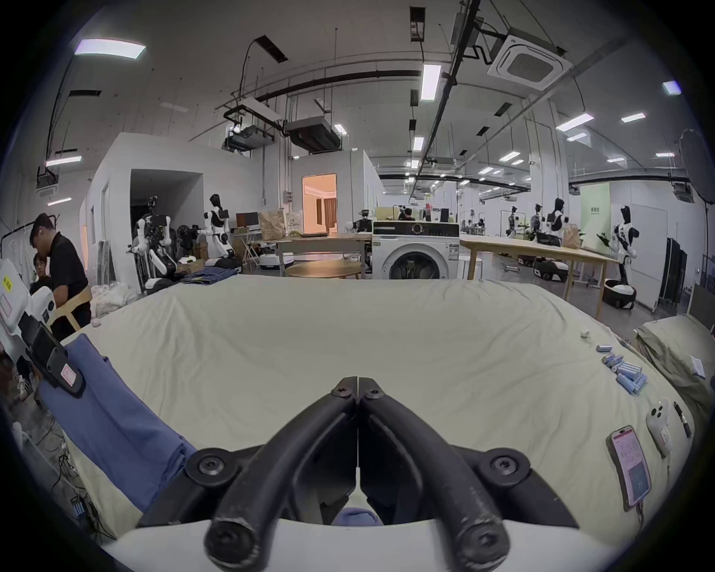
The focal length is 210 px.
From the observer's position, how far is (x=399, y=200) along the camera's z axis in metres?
7.621

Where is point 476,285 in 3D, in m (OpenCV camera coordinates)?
(0.523, -0.003, 0.834)

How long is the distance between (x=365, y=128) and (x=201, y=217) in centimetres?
682.3

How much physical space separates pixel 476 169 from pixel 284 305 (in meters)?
9.152

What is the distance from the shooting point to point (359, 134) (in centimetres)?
705.9

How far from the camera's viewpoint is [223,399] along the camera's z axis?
27.6 centimetres

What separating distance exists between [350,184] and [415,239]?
5362 millimetres

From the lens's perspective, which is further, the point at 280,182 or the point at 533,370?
the point at 280,182

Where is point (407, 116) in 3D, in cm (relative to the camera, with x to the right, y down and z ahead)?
(186.6, -635.7, 613.3)

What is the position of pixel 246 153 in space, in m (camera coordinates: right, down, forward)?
(-3.436, -4.126, 5.155)

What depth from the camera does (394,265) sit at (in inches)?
55.89

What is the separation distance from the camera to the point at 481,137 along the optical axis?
6.294 meters

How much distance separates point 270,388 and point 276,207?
20.910ft

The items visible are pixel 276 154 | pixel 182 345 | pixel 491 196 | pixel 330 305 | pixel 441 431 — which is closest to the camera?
pixel 441 431

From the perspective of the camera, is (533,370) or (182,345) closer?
(533,370)

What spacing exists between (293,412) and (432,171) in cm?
877.7

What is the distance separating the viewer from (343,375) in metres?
0.358

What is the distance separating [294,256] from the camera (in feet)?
13.978

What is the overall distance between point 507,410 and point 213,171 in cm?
614.5

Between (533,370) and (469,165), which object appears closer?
(533,370)

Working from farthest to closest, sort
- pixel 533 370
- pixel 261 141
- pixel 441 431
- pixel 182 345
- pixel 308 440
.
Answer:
pixel 261 141 > pixel 182 345 > pixel 533 370 > pixel 441 431 > pixel 308 440

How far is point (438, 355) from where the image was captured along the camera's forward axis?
1.317 ft

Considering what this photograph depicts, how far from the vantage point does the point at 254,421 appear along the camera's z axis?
24.5cm
